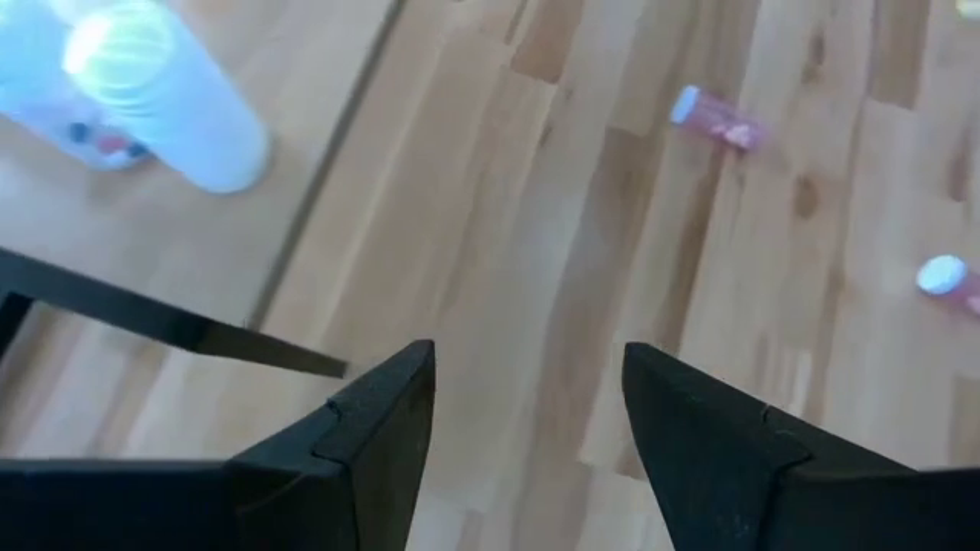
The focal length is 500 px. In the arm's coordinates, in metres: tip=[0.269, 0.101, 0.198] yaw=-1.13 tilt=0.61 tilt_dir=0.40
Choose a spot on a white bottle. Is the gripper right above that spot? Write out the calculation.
White bottle: pixel (141, 66)
Going straight down, the gripper lands at: (501, 397)
Gap right in the image ≈ -0.100 m
Gap up in the image ≈ 0.076 m
Image right, in the arm's axes = (cos(yaw), sin(yaw)) = (cos(-1.13), sin(-1.13)) = (0.427, -0.904)
Image up, in the arm's axes = (-sin(yaw), cos(yaw)) = (0.904, 0.427)
Move = gap right × image right + gap up × image up = -0.100 × (0.427, -0.904) + 0.076 × (0.904, 0.427) = (0.026, 0.123) m
Goal = tip + move = (0.269, 0.101) + (0.026, 0.123) = (0.295, 0.224) m
Distance to move = √(0.026² + 0.123²) = 0.126 m
Lined up (within 0.02 m)? 0.126 ≥ 0.02, so no
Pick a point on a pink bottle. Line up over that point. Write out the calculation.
Pink bottle: pixel (702, 114)
Going straight down, the gripper lands at: (501, 397)
Gap right in the image ≈ 0.147 m
Gap up in the image ≈ 0.199 m
Image right, in the arm's axes = (cos(yaw), sin(yaw)) = (cos(-1.13), sin(-1.13)) = (0.427, -0.904)
Image up, in the arm's axes = (-sin(yaw), cos(yaw)) = (0.904, 0.427)
Move = gap right × image right + gap up × image up = 0.147 × (0.427, -0.904) + 0.199 × (0.904, 0.427) = (0.243, -0.048) m
Goal = tip + move = (0.269, 0.101) + (0.243, -0.048) = (0.512, 0.053) m
Distance to move = √(0.243² + (-0.048)²) = 0.248 m
Lined up before the move (within 0.02 m)? 0.248 ≥ 0.02, so no
